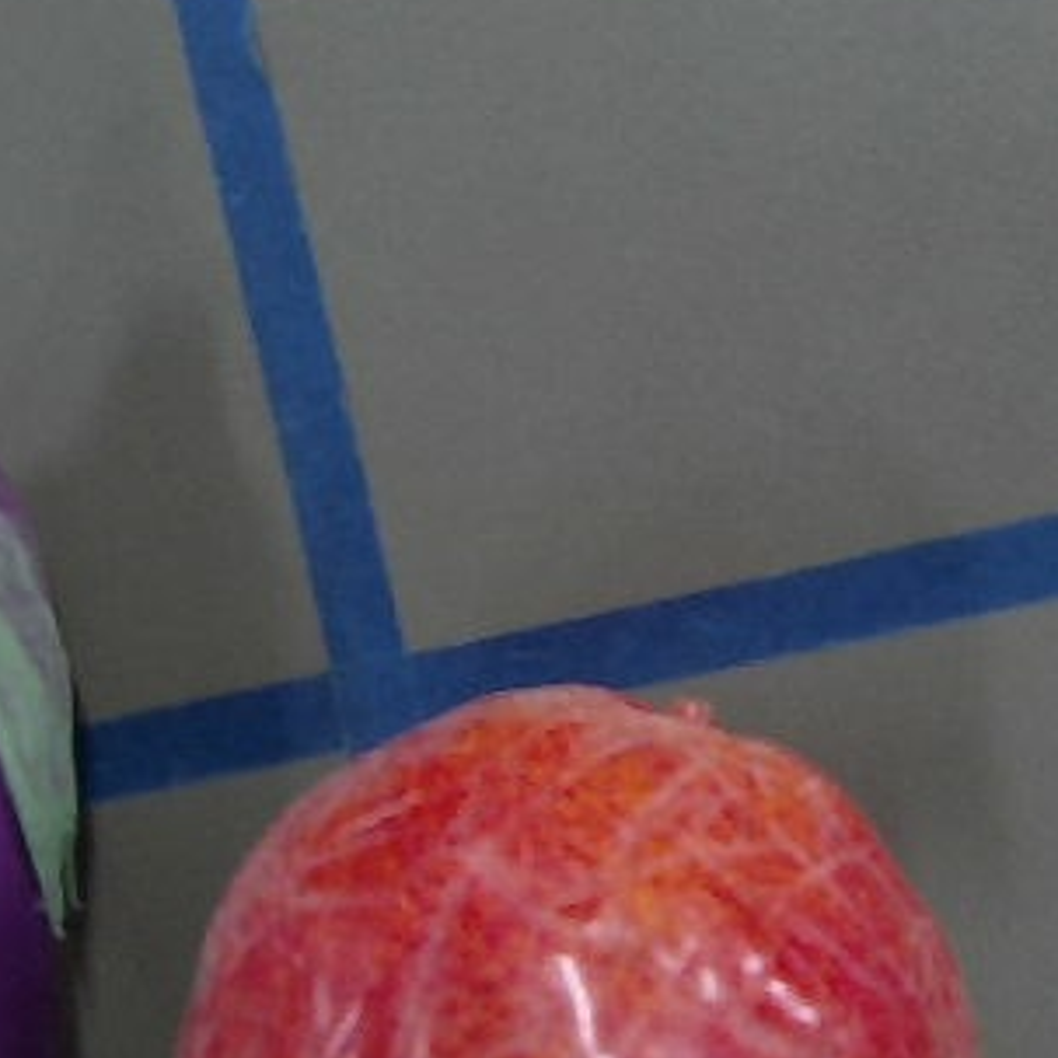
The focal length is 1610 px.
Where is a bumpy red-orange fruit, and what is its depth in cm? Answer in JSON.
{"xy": [577, 934], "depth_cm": 13.0}
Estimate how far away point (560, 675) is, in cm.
19.9
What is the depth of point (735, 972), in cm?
13.1
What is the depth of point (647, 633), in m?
0.20
